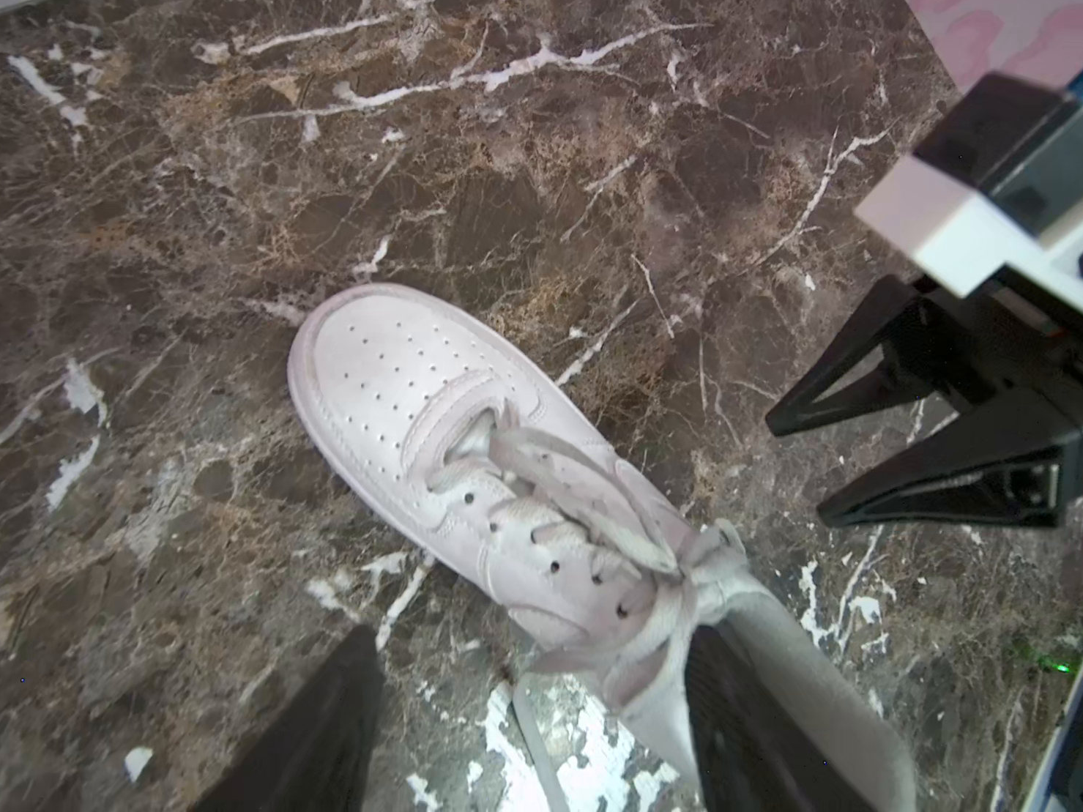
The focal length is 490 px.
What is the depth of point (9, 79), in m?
0.22
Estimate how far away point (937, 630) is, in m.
0.34
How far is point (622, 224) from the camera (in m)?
0.31
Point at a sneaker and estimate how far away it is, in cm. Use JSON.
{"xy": [443, 425], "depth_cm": 18.8}
